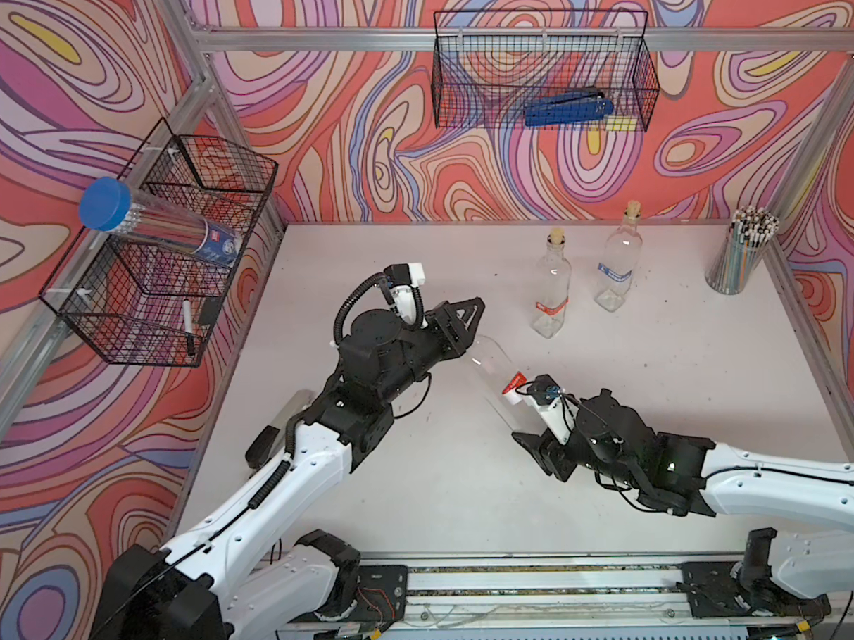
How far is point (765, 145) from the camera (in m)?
1.109
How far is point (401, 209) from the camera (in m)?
1.231
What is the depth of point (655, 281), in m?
1.125
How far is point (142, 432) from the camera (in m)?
0.809
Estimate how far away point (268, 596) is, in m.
0.531
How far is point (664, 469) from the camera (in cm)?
59.9
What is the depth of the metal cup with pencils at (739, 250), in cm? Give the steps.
True span ≈ 19.9 cm
Edge pixels: (717, 293), (761, 208)
Span in pixels = sqrt((761 - 717)^2 + (293 - 208)^2) = 96 px
Focal length ≈ 520 px
Distance from the camera = focal length * true span / span in pixels = 520 * 19.9 / 96 = 107.8 cm
